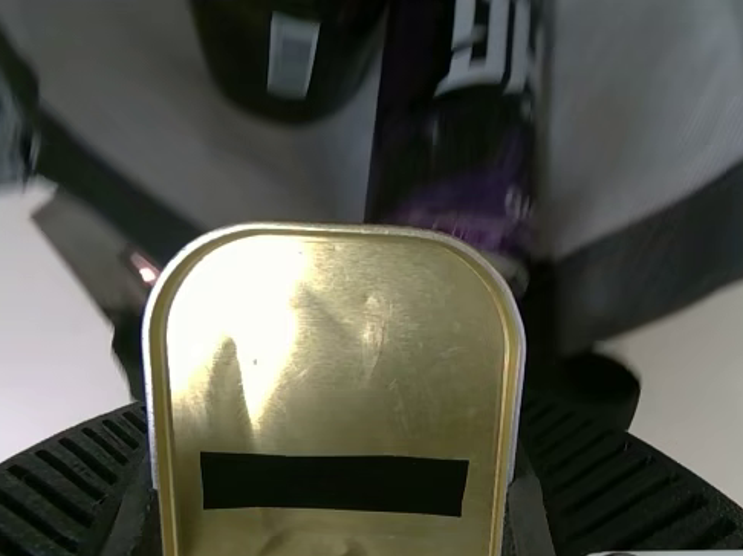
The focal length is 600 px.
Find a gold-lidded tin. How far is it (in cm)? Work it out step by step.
Pixel: (334, 368)
Edges: (155, 478), (508, 478)
Span in the image = 508 - 155 = 353 px
Real span ~ 5.3 cm
Distance from the camera = focal length * real span / span in the image = 600 * 5.3 / 353 = 9.0 cm
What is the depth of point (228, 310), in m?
0.09
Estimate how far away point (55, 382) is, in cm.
23.6
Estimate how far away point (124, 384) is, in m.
0.23
